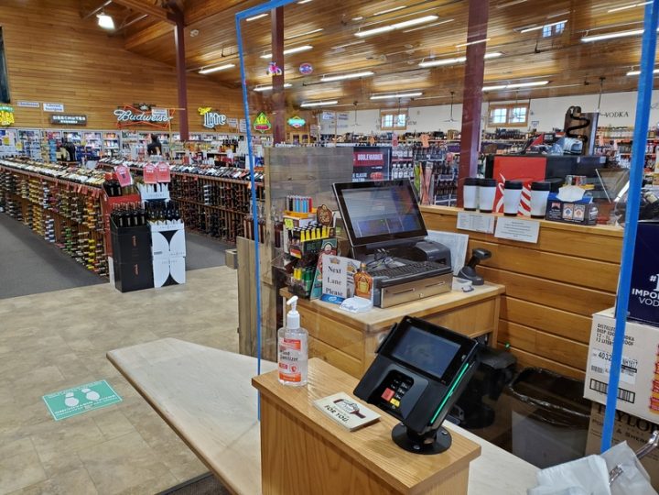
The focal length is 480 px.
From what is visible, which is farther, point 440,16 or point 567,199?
point 440,16

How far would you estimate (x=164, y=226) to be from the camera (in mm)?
5984

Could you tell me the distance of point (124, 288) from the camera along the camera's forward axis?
5.90 metres

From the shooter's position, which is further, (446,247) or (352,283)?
(446,247)

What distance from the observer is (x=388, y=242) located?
7.07ft

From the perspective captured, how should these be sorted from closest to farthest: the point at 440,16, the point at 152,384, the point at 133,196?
the point at 152,384
the point at 440,16
the point at 133,196

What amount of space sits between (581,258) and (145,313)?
441 cm

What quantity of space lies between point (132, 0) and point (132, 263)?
9.32m

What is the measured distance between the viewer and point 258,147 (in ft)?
7.22

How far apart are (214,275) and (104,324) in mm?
2064

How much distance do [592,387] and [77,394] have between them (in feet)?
10.7

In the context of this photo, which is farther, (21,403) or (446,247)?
(21,403)

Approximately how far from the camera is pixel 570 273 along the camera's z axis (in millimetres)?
2117

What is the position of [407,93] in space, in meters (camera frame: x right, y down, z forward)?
(0.77, -1.52, 4.78)

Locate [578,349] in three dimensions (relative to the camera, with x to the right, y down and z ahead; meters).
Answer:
(1.10, 0.45, 2.13)

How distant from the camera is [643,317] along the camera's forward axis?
4.88 feet

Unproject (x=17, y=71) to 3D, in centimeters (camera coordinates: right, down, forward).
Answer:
(-977, -552, 1514)

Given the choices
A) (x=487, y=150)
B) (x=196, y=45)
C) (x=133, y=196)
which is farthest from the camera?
(x=196, y=45)

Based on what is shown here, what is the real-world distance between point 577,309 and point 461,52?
209cm

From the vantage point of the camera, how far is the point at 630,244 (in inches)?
37.2

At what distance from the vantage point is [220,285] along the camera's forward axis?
6.25 m

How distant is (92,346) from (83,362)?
1.20 ft

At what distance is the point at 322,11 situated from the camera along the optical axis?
2629 millimetres
